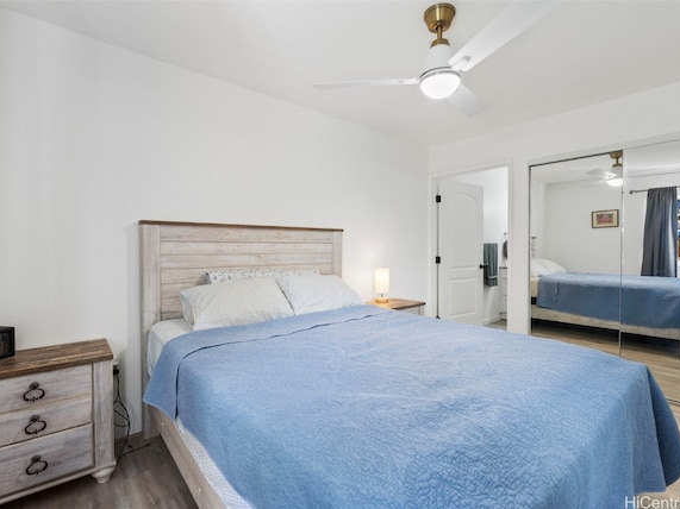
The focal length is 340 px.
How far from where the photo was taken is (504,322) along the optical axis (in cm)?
532

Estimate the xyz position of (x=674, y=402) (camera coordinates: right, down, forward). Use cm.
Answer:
(263, 117, 264)

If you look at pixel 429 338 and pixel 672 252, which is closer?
pixel 429 338

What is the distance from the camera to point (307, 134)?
3101 mm

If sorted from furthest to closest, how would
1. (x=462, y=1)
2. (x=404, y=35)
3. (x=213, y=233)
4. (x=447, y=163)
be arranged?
(x=447, y=163), (x=213, y=233), (x=404, y=35), (x=462, y=1)

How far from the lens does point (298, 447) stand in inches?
34.1

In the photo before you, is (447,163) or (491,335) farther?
(447,163)

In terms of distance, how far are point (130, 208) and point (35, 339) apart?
90cm

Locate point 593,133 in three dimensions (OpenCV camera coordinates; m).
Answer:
(2.24, -1.07, 2.96)

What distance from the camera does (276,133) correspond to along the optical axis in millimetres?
2892

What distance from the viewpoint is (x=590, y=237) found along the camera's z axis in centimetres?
317

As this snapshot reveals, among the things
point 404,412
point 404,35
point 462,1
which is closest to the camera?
point 404,412

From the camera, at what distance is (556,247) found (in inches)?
132

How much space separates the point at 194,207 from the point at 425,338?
1819 millimetres

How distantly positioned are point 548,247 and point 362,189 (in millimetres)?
1968

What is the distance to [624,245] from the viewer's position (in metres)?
2.96

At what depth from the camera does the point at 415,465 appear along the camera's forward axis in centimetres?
77

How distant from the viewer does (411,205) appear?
4.09 meters

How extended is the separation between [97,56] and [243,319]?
1.85 m

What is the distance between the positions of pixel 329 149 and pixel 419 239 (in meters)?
1.66

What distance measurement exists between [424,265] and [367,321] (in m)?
2.22

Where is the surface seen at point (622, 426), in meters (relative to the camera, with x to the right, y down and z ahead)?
(0.97, 0.59, 1.15)

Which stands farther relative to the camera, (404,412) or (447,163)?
(447,163)
